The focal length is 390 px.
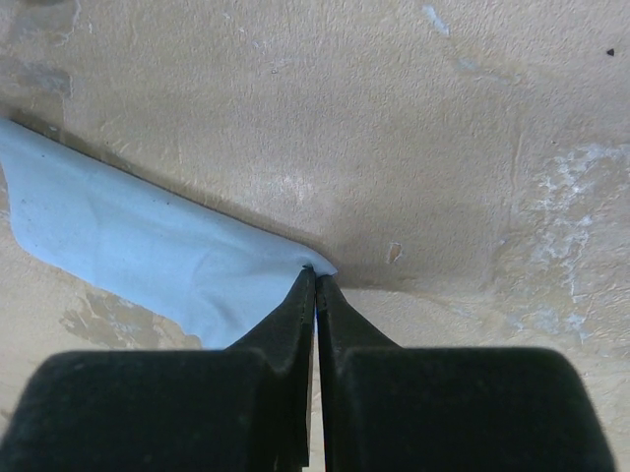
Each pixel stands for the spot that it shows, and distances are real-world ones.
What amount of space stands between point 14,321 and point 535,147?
27.0cm

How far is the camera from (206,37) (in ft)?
0.371

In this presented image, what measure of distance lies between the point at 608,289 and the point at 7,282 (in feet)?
0.887

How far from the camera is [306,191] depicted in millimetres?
133

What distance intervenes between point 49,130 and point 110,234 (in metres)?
0.046

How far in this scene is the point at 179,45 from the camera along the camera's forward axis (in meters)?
0.116

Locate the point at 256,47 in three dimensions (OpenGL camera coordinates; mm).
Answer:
(-19, 56, -112)

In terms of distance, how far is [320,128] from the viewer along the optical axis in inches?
4.73

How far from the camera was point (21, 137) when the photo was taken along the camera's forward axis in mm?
143

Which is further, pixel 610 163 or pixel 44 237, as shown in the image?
pixel 44 237

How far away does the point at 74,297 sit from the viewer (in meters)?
0.193

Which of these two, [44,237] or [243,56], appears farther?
[44,237]

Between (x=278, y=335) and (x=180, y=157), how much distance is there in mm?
80

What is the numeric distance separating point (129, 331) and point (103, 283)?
3.2cm

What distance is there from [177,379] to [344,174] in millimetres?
99

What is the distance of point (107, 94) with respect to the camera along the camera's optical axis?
13.0 cm

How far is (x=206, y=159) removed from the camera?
0.442ft

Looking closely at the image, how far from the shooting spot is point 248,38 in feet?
0.363

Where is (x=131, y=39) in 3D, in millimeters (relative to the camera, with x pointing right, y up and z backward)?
(-59, 62, -118)

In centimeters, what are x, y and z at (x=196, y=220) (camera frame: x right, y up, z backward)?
(-4.8, 0.8, -14.7)

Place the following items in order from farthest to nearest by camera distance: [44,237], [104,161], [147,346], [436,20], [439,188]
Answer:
[147,346], [44,237], [104,161], [439,188], [436,20]

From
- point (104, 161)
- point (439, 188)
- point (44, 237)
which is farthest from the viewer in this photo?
point (44, 237)

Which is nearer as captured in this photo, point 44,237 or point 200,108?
point 200,108
